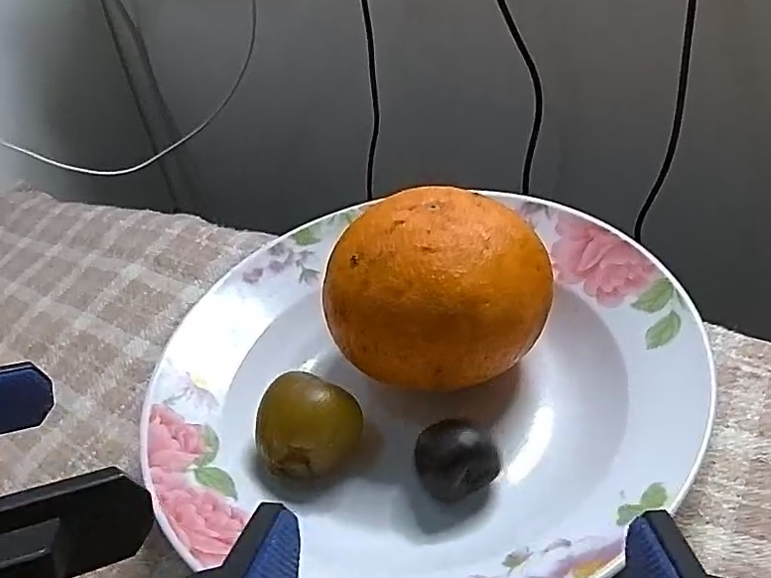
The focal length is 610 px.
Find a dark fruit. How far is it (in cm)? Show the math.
Position in the image: (455, 457)
Edge pixels: (419, 475), (492, 439)
Size in pixels = sqrt((492 - 419)^2 + (475 - 439)^2) = 81 px
Physical size: about 2.3 cm
Distance = focal length * physical size / size in pixels = 610 * 2.3 / 81 = 17.3 cm
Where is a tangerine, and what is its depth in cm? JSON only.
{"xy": [440, 278], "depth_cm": 16.4}
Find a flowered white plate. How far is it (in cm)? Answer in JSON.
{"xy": [599, 426], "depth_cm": 17.9}
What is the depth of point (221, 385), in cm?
19.7
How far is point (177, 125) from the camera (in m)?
0.50
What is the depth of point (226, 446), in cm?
18.1
